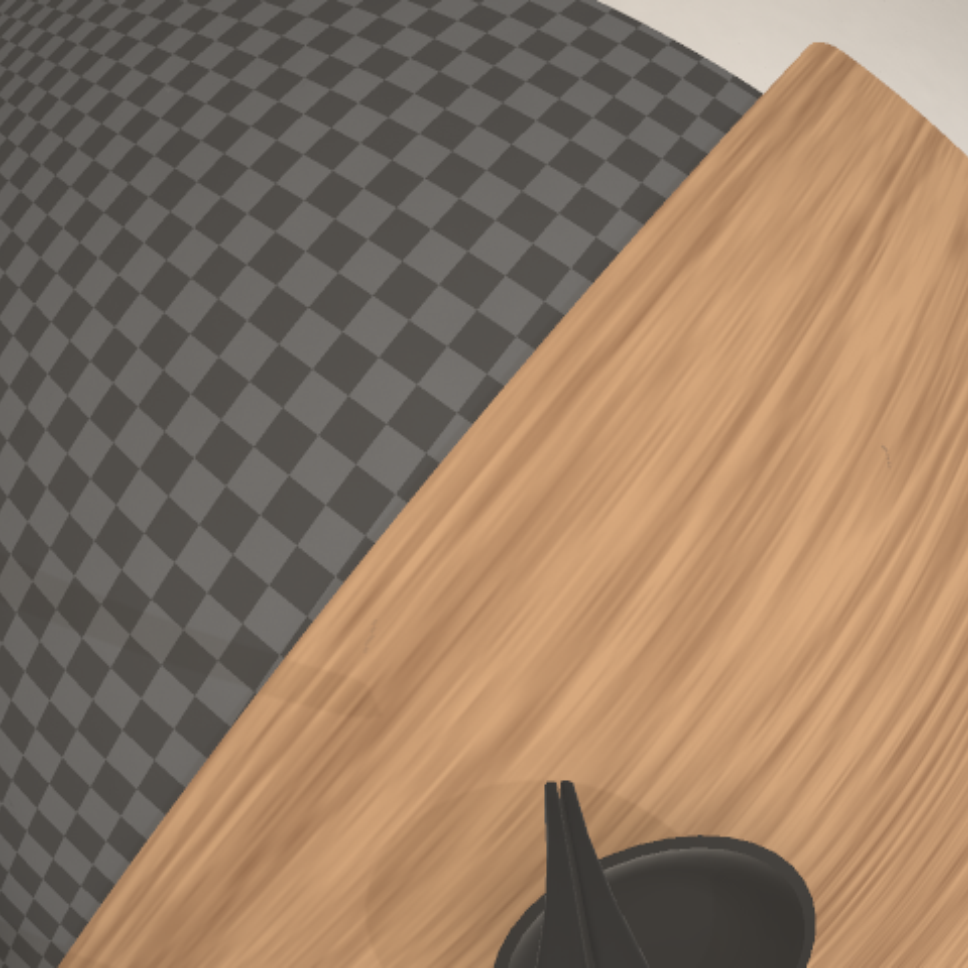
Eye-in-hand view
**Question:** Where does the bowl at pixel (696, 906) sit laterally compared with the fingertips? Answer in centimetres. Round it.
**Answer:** Best guess: 3 centimetres to the right.

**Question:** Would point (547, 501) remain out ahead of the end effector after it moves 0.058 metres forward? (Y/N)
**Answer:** N

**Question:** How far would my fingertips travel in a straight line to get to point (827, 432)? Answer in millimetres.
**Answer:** About 101 millimetres.

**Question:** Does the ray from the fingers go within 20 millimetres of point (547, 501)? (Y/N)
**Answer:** N

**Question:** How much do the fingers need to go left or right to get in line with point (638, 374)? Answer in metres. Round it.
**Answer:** Probably 0.02 metres to the right.

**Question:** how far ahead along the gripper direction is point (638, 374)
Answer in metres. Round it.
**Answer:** That'd be 0.04 metres.

